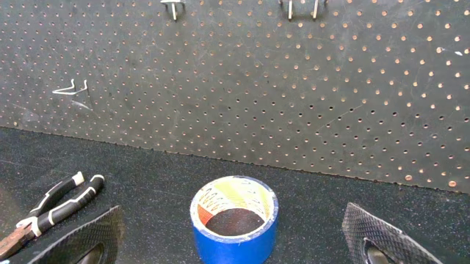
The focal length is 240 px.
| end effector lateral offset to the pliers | Left by 23.0 centimeters |
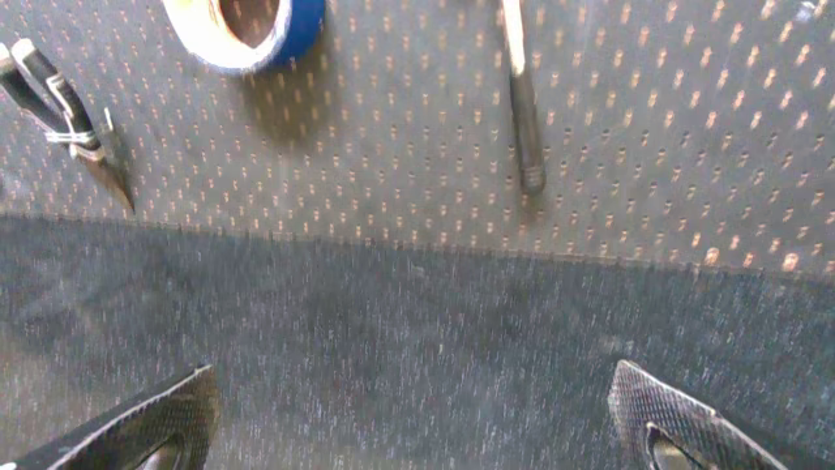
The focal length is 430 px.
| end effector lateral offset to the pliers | Left by 31.0 centimeters |
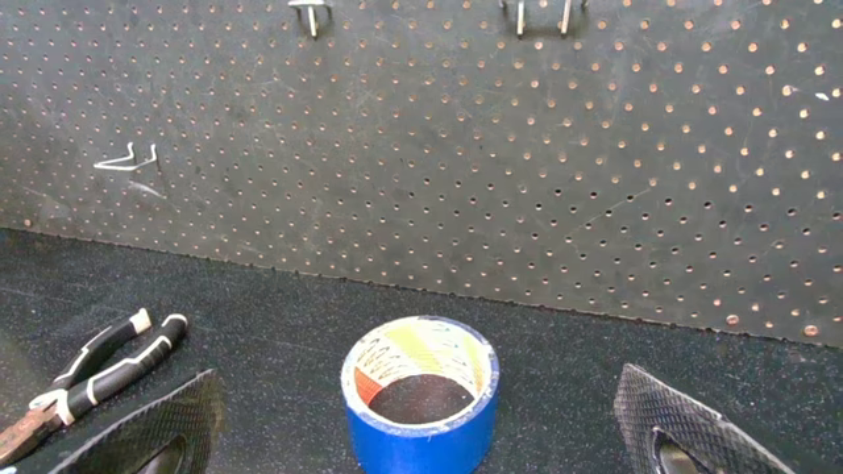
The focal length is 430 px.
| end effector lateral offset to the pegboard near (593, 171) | Right by 12.1 centimeters |
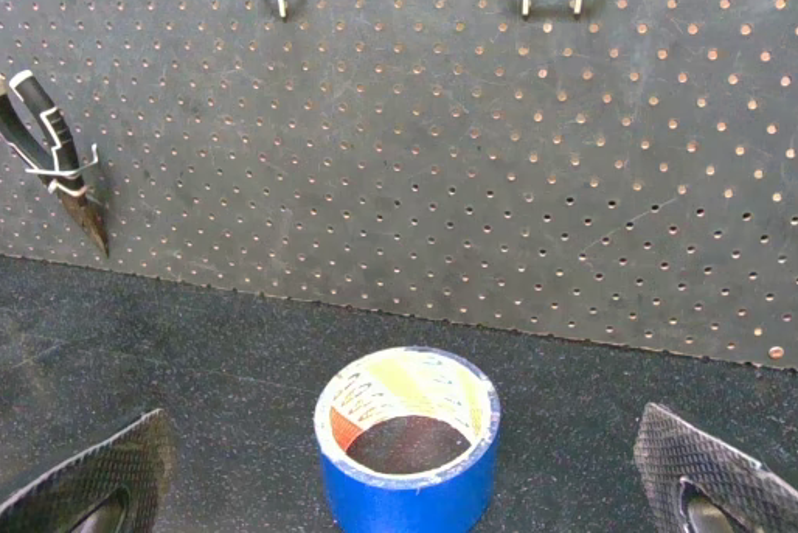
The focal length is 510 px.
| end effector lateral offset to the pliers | Left by 28.2 centimeters |
